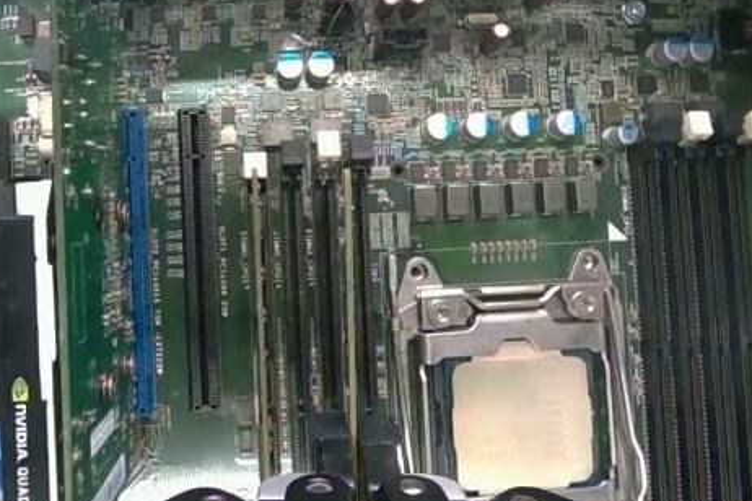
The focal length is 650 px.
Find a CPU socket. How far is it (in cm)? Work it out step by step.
Position in the image: (524, 400)
Opposite edges: (396, 394), (630, 383)
Span in the image = √((630 - 396)² + (394 - 383)²) = 234 px
True span ≈ 7.4 cm
Depth = focal length · true span / span in the image = 650 · 7.4 / 234 = 20.6 cm
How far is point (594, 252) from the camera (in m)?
0.21
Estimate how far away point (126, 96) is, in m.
0.19
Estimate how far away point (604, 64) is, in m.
0.21
